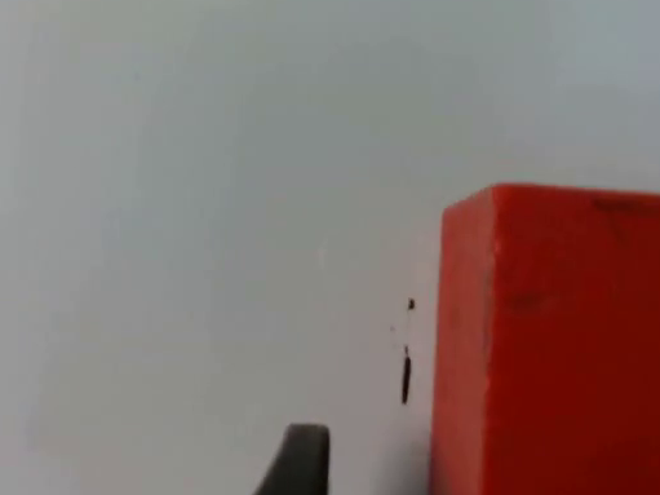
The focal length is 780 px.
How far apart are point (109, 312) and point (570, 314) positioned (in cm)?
8.5

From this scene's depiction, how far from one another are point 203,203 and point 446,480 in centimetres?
6.4

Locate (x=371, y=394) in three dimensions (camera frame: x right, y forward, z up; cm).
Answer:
(0.7, 13.8, -2.6)

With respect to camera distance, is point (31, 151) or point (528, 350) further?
point (31, 151)

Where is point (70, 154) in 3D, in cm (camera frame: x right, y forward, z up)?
(-4.6, 14.2, 1.7)

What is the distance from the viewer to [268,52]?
5.55 inches

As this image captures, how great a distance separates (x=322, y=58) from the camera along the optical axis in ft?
0.461

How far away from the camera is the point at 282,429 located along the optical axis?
0.138 m

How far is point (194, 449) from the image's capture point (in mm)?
139

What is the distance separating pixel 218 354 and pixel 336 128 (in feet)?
0.149

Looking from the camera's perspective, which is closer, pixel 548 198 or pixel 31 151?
pixel 548 198

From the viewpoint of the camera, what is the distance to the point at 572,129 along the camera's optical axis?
139mm

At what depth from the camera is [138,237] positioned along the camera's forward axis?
14.1cm

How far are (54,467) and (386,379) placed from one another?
61 millimetres

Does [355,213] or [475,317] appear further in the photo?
[355,213]

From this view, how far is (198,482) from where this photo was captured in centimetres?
13.9

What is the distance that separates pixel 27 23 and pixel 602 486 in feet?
0.396

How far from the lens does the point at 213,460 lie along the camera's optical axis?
139 mm

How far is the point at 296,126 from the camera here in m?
0.140

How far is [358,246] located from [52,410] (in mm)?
62

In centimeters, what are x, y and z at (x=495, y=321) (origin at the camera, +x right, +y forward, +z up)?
(1.8, 8.7, -0.8)
